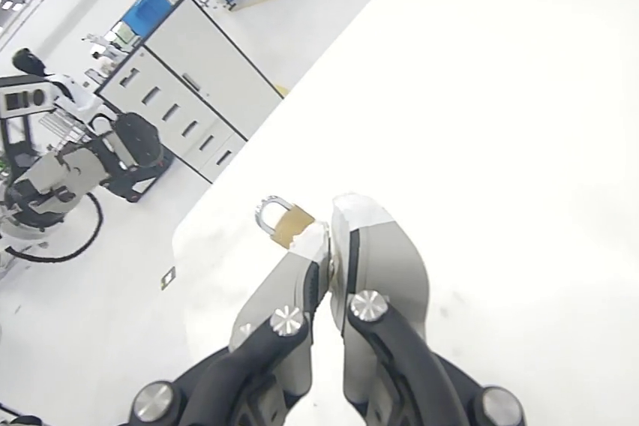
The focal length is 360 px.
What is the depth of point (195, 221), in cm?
59.9
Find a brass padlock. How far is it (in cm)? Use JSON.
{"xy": [279, 229], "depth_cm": 37.4}
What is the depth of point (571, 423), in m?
0.163
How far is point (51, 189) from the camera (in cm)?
34.5
